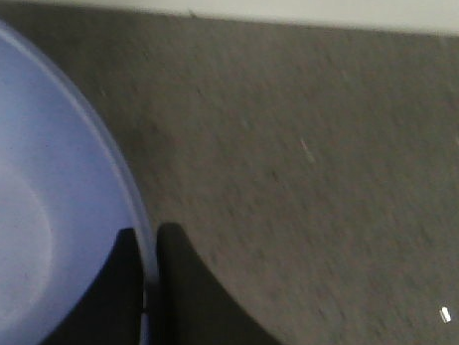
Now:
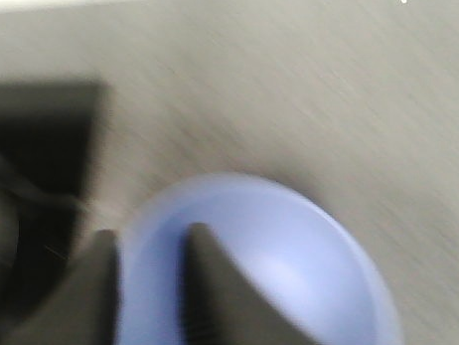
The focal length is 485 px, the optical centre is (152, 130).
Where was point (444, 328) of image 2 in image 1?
out of view
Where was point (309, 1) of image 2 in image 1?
[272, 39]
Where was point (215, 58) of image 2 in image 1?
[163, 90]
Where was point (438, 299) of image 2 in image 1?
out of view
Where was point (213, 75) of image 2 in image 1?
[160, 110]
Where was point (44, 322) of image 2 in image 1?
on the gripper
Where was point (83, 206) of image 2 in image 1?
out of view
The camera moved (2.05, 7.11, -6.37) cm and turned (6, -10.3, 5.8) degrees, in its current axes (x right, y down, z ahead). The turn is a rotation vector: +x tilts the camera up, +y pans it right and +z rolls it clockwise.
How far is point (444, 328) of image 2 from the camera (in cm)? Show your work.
In image 1: out of view, so can't triangulate
Depth by eye ≈ 29.5 cm
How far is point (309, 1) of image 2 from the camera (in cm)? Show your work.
In image 1: (272, 39)
Lens distortion: small
Without the rotation = (272, 39) rotated by (-6, 10.3, -5.8) degrees = (359, 70)
Parallax in y = 70 - 1 = 69 px
Pixels from centre = 70 - 130 = -60 px
Depth = (focal length · move down - pixels from centre · move ahead) / parallax = (485 · 7.11 - (-60) · (-6.37)) / 69 = (3448.35 - 382.2) / 69 = 3066.15 / 69 = 44.4 cm
